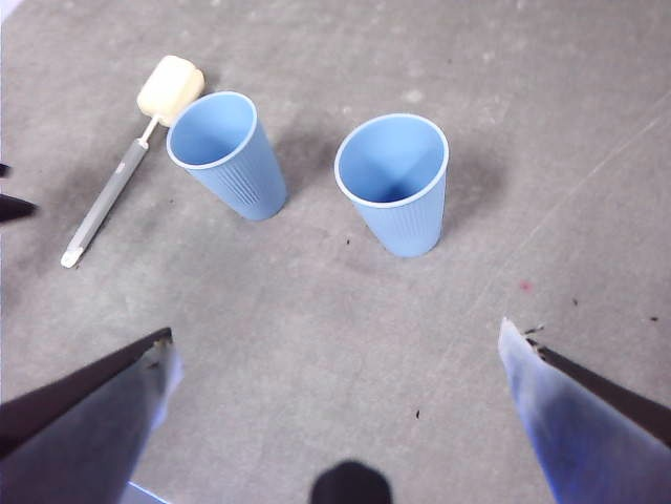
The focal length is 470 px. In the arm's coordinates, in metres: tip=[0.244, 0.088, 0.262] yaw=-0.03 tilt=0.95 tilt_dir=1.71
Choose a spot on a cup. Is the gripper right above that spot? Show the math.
Cup: pixel (217, 141)
Spot straight below the gripper: (415, 467)
Gap right in the image ≈ -0.162 m
Gap up in the image ≈ 0.277 m
Image right, in the arm's axes = (cos(yaw), sin(yaw)) = (cos(-0.03), sin(-0.03)) = (1.000, -0.030)
Image up, in the arm's axes = (-sin(yaw), cos(yaw)) = (0.030, 1.000)
Move = gap right × image right + gap up × image up = -0.162 × (1.000, -0.030) + 0.277 × (0.030, 1.000) = (-0.154, 0.282) m
New position = tip + move = (0.244, 0.088) + (-0.154, 0.282) = (0.090, 0.370) m
Distance to move = √((-0.154)² + 0.282²) = 0.321 m
Lined up (within 0.02 m)? 0.321 ≥ 0.02, so no
